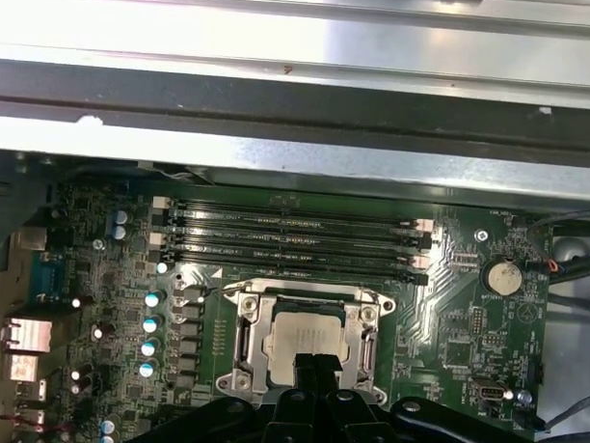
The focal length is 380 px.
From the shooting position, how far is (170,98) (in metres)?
0.08

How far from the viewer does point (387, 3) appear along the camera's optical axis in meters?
0.26

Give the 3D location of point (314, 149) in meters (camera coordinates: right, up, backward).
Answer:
(0.004, 0.015, -0.081)

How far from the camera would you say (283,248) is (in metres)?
0.23

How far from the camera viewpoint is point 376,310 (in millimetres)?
227

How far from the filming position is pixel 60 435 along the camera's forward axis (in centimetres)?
22.7

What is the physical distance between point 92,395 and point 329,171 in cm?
22.8

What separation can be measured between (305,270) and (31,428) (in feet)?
0.60

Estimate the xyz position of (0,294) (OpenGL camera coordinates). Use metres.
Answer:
(-0.156, -0.039, -0.198)

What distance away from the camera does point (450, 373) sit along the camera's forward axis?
232mm

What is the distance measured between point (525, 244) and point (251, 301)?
0.17 m

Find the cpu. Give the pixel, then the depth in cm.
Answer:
[301, 336], 22.3 cm

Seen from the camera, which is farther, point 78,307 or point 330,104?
point 78,307

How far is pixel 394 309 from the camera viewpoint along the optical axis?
0.23 m

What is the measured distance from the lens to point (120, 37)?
0.844 feet

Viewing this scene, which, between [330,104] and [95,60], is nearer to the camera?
[330,104]

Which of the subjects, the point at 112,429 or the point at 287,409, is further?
the point at 112,429

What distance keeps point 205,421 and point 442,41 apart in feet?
0.87
